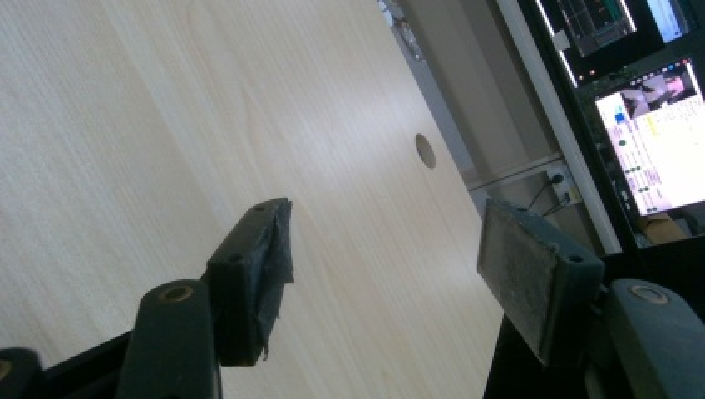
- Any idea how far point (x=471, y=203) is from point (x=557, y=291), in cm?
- 51.2 centimeters
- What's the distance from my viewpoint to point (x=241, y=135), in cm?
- 24.4 centimeters
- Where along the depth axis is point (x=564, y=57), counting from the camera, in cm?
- 135.1 centimeters
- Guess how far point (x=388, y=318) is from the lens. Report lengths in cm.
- 30.6 centimeters
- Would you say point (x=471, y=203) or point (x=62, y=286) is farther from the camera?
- point (x=471, y=203)
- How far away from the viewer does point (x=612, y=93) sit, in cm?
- 128.9 centimeters
